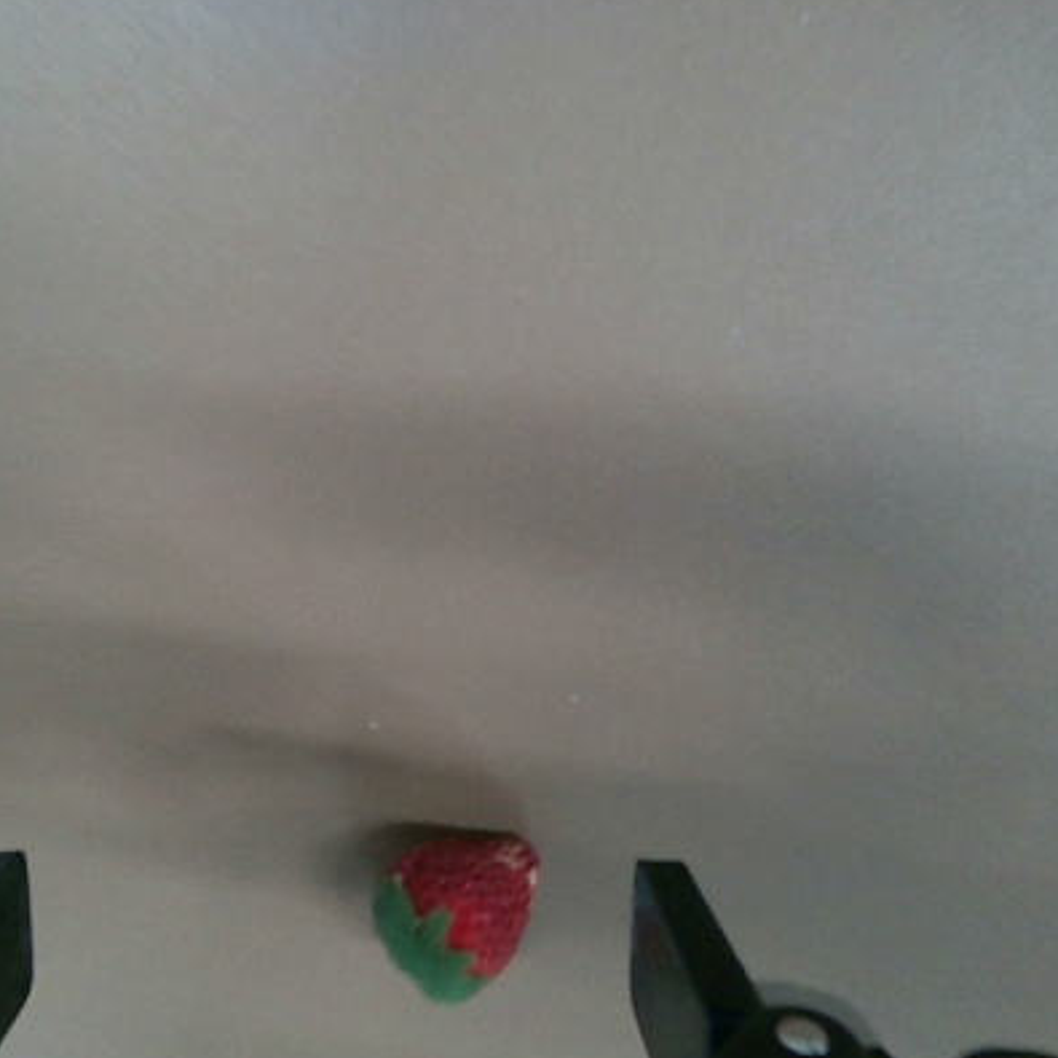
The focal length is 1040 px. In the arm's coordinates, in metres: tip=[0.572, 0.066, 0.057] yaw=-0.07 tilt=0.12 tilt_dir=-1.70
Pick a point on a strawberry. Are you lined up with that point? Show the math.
Strawberry: at (451, 906)
Where the gripper would land: (356, 716)
Gap right in the image: about 0.019 m
Gap up in the image: about -0.032 m
Image right, in the arm's axes = (cos(yaw), sin(yaw)) = (cos(-0.07), sin(-0.07)) = (0.998, -0.070)
Image up, in the arm's axes = (-sin(yaw), cos(yaw)) = (0.070, 0.998)
Move = gap right * image right + gap up * image up = 0.019 * (0.998, -0.070) + (-0.032) * (0.070, 0.998) = (0.017, -0.033) m
Goal = tip + move = (0.572, 0.066) + (0.017, -0.033) = (0.589, 0.033) m
Distance to move = sqrt(0.017^2 + (-0.033)^2) = 0.037 m
Lined up (within 0.02 m)? 0.037 >= 0.02, so no
